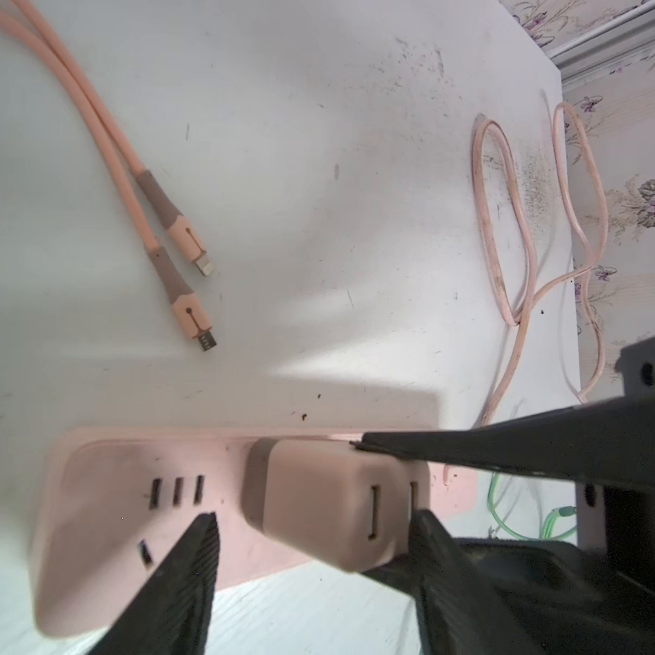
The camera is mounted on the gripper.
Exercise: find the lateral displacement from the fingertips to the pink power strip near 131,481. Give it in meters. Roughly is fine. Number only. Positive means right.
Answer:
-0.05
